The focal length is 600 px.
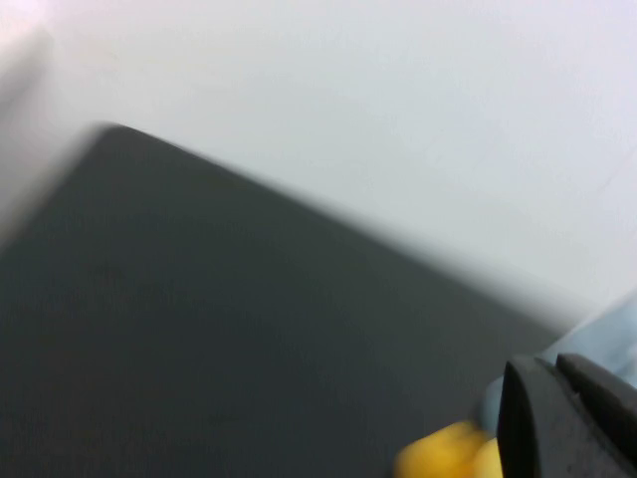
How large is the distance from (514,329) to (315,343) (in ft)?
0.862

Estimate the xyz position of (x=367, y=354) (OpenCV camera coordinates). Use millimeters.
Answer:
(40, 93, 519)

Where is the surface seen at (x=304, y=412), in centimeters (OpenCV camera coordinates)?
(-1.2, 12.0, 43.6)

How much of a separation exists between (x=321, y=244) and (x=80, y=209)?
23.8 centimetres

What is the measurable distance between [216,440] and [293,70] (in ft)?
1.266

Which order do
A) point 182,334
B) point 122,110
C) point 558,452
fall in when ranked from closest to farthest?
point 558,452 → point 182,334 → point 122,110

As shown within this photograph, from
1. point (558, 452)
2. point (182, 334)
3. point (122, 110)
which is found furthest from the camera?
point (122, 110)

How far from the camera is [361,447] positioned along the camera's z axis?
43.5 centimetres

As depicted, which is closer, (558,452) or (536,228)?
(558,452)

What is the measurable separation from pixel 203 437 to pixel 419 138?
0.423 meters

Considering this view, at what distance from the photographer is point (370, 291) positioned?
1.962 ft

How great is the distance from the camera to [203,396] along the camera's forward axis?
1.335 ft

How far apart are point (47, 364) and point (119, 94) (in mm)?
324

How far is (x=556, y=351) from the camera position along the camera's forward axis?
2.074 ft

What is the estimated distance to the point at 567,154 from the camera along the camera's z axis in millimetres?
707

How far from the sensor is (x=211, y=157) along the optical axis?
65.8 centimetres

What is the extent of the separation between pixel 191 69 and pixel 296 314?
0.270m

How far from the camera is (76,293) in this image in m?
0.433

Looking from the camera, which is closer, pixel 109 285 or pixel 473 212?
pixel 109 285

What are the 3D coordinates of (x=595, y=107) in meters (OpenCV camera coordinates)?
(0.305, -0.153, 0.678)

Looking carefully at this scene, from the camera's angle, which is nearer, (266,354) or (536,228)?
(266,354)

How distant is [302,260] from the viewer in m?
0.591

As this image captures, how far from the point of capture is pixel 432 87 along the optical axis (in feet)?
2.124
